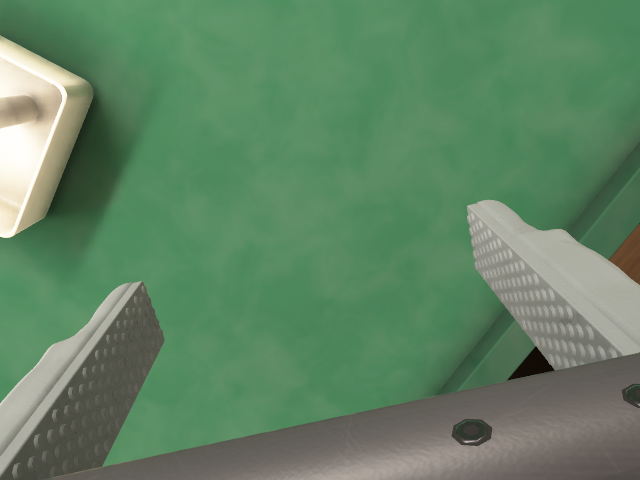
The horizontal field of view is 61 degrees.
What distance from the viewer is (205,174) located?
42.3 cm

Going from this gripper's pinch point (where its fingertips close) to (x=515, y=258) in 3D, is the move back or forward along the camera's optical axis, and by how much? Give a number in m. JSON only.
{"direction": "back", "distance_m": 0.048}

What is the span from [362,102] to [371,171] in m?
0.053

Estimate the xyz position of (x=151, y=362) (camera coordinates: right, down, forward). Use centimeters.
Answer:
(-5.5, 4.0, 17.6)

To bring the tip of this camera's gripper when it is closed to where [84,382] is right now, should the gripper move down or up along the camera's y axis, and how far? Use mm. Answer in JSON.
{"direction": "down", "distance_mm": 23}

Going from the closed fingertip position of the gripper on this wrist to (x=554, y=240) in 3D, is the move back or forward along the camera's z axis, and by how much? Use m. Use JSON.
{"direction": "back", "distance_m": 0.050}

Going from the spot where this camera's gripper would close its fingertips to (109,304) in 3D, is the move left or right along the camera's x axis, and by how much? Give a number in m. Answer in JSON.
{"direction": "left", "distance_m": 0.062}

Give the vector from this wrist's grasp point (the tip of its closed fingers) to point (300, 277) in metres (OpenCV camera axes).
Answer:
(-0.013, 0.019, 0.265)

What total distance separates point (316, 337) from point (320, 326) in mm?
11

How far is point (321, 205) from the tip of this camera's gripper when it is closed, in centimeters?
24.9

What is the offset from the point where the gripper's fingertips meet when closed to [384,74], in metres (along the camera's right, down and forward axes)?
(0.051, -0.134, 0.215)

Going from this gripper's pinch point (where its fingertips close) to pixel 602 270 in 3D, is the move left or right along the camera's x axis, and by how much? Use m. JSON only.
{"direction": "right", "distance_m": 0.064}

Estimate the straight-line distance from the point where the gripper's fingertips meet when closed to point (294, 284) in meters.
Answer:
0.269

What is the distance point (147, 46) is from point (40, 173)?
0.386 ft

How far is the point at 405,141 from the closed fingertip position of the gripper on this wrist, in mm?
256

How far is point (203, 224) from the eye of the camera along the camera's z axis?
1.428 feet

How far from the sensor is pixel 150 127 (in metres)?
0.411

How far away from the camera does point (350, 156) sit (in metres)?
0.419

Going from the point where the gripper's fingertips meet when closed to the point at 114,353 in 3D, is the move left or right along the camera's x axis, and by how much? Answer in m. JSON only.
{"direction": "left", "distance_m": 0.054}

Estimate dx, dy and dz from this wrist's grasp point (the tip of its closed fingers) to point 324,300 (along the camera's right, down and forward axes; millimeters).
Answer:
(7, 39, 272)
